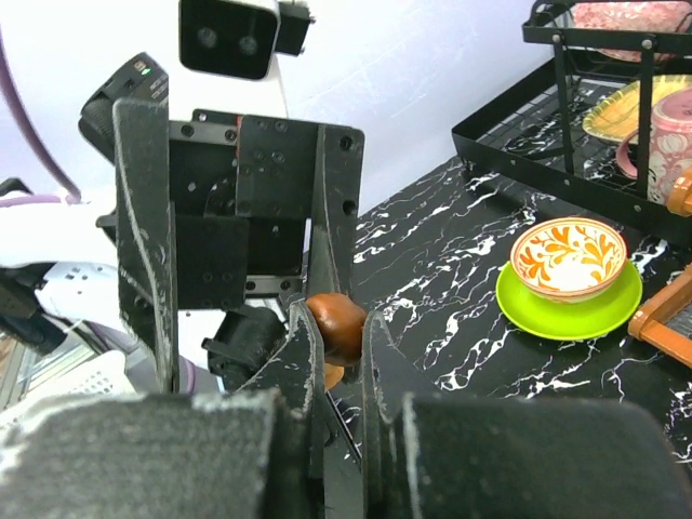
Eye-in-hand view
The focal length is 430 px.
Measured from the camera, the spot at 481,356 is 482 millimetres away.
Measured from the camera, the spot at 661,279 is 461 millimetres away.
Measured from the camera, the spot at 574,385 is 419 millimetres away.
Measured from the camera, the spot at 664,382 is 389 millimetres away.
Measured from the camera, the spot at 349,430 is 481 millimetres away.
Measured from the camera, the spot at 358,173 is 210 millimetres away.
